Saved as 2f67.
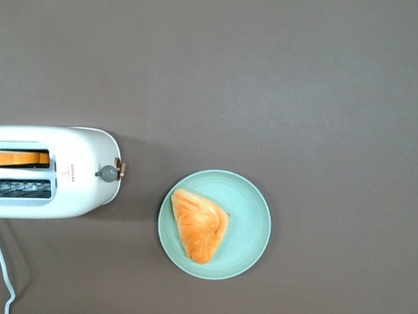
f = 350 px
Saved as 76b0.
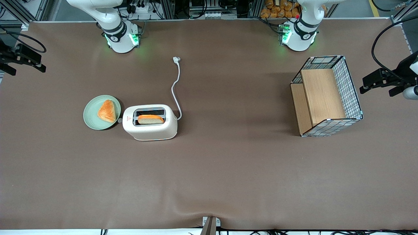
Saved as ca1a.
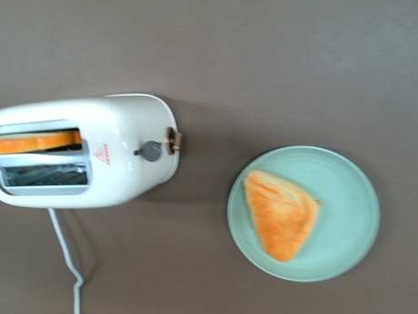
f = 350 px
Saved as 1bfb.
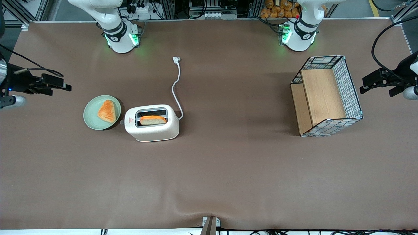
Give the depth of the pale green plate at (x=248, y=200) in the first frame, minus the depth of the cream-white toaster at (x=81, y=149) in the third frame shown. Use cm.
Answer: 21.2 cm.
